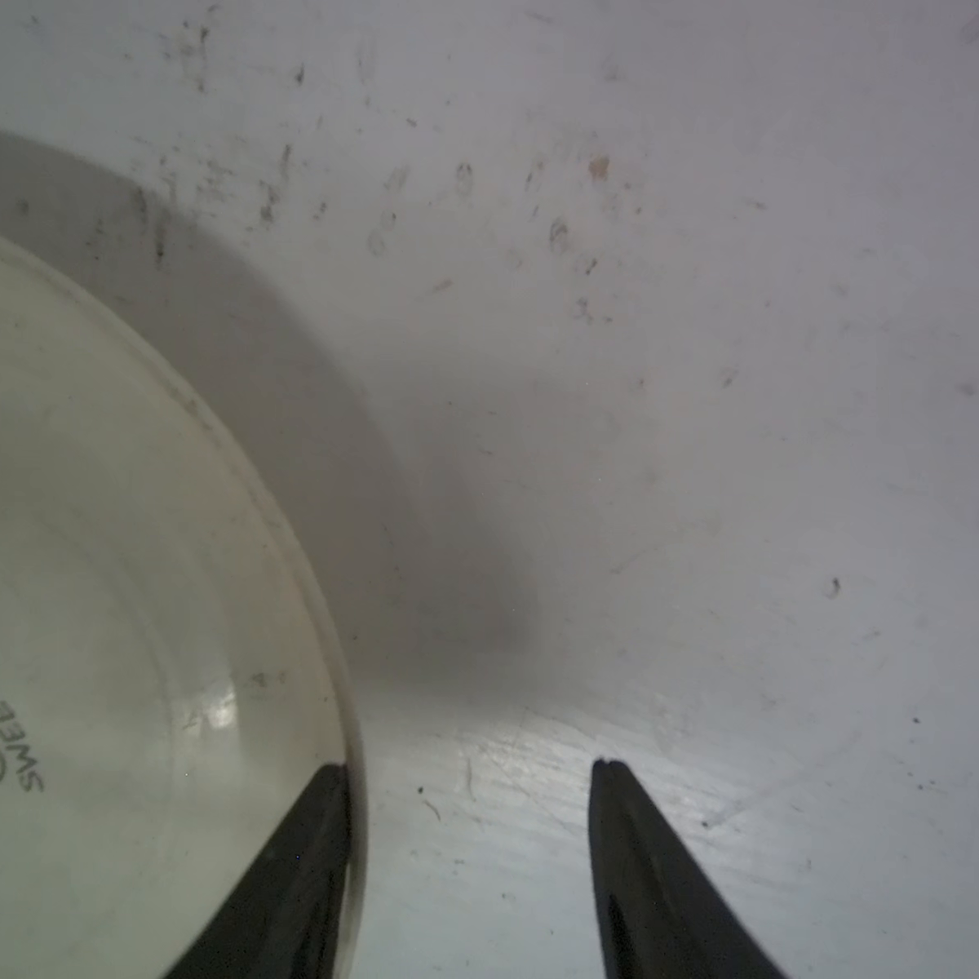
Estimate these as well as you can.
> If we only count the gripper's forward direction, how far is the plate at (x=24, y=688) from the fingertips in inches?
0.8
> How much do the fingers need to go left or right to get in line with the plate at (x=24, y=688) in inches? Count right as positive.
-3.6
